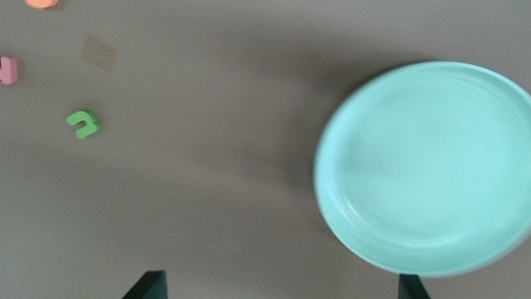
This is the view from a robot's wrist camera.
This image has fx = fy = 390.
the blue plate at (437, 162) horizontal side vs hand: Right
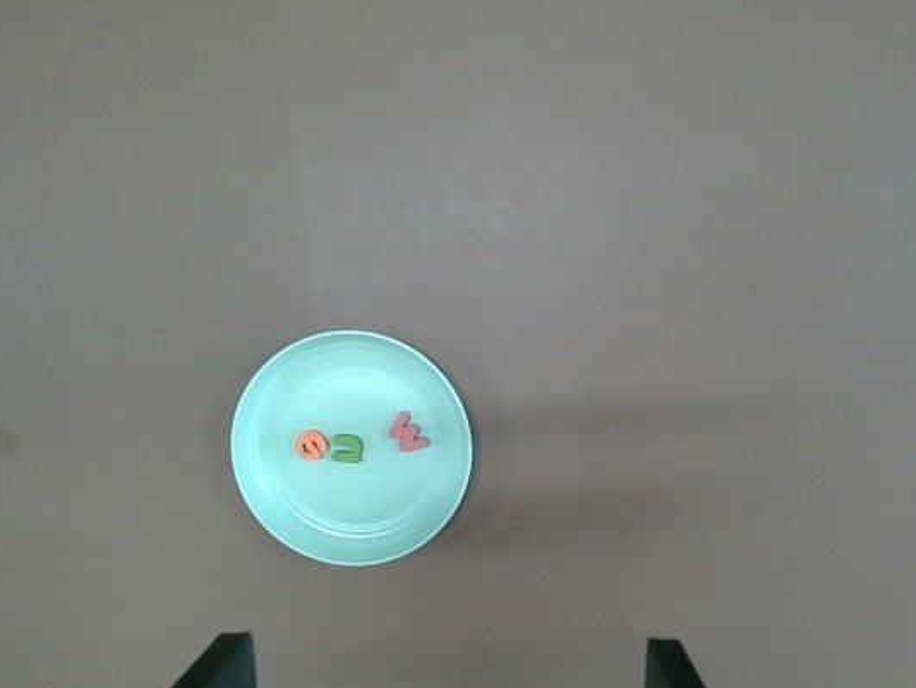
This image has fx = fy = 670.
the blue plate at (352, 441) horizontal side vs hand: Left
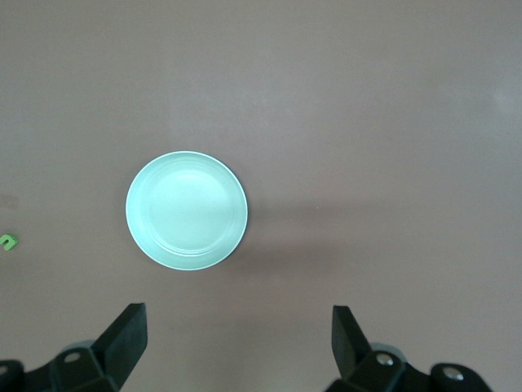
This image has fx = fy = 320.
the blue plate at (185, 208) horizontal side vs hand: Left
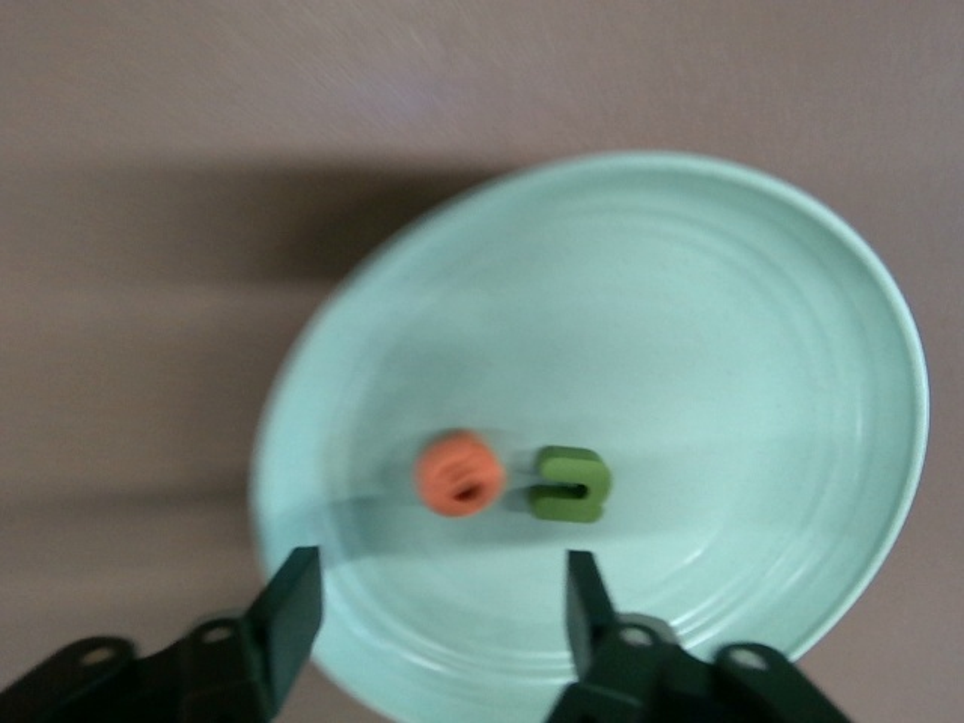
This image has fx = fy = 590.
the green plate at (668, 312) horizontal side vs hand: Right
